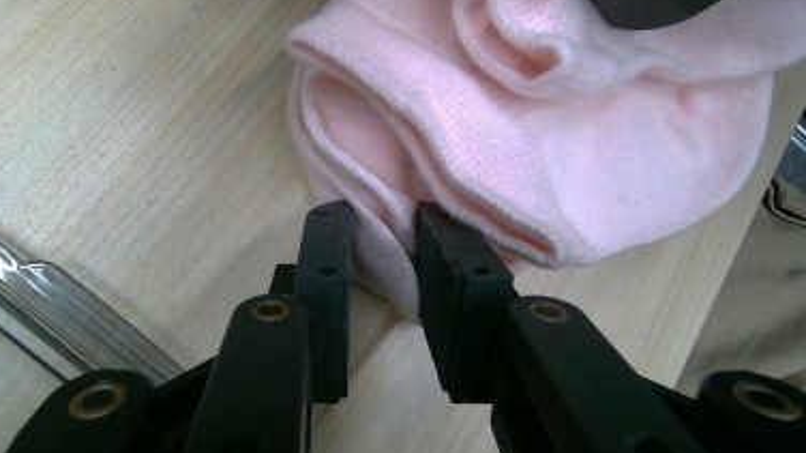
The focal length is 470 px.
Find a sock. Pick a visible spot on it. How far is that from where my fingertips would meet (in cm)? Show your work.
Where the fingertips would meet: at (392, 250), depth ≈ 11.2 cm
Sock: at (592, 147), depth ≈ 8.6 cm
Ahead = object depth - fingertip depth = 8.6 - 11.2 = -2.6 cm
Right of the fingertips ≈ 3.5 cm
Down from the fingertips ≈ -2.0 cm
Distance = √(ahead² + right² + down²) = √((-2.6)² + 3.5² + (-2.0)²) = 4.8 cm
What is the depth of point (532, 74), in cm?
7.8
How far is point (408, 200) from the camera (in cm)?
9.5
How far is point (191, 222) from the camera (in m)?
0.108
